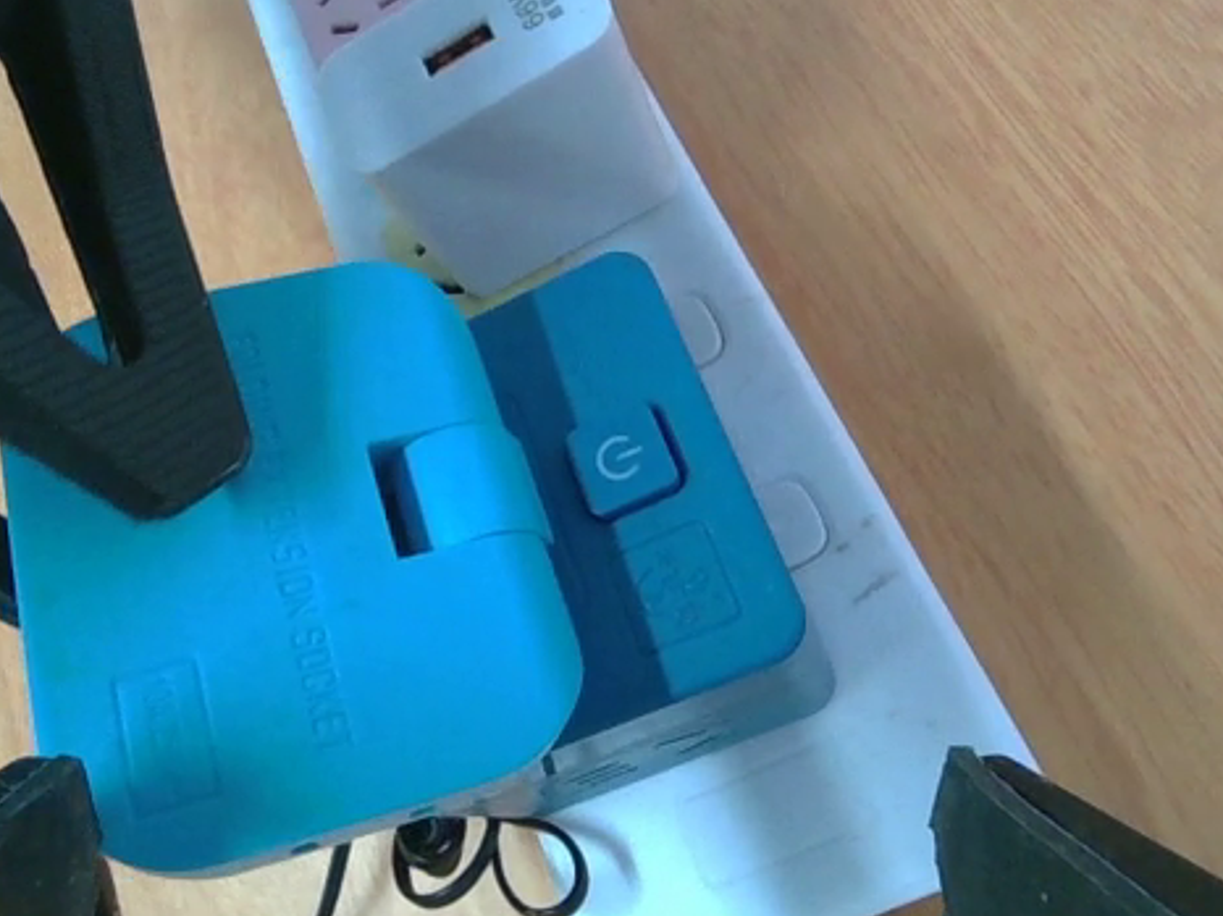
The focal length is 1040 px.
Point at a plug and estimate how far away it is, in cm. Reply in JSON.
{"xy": [492, 108], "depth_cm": 16.6}
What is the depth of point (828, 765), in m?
0.163
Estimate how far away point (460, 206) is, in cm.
18.5
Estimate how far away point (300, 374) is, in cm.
12.2
